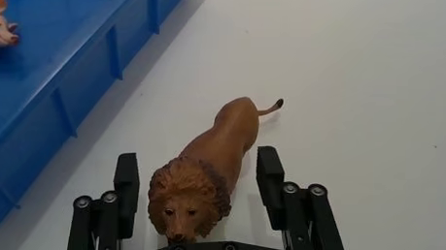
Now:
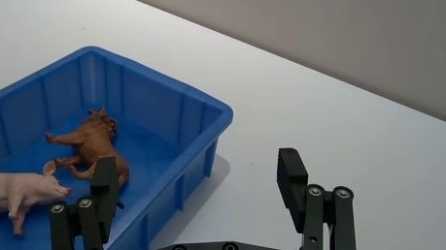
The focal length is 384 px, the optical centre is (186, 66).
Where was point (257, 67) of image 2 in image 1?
out of view
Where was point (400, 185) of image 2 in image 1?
out of view
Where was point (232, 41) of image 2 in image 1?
out of view
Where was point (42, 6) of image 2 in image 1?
out of view
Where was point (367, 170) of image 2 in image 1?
out of view
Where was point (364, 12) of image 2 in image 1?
out of view
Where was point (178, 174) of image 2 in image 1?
out of view
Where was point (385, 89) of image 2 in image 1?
out of view
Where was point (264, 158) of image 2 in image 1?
out of view
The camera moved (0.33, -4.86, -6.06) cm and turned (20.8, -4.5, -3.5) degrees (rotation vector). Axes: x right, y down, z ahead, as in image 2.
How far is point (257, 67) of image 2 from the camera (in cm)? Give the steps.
In image 1: out of view, so can't triangulate
Depth by eye ≈ 53.8 cm
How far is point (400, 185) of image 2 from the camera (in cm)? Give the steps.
In image 1: out of view, so can't triangulate
Depth by eye ≈ 37.2 cm
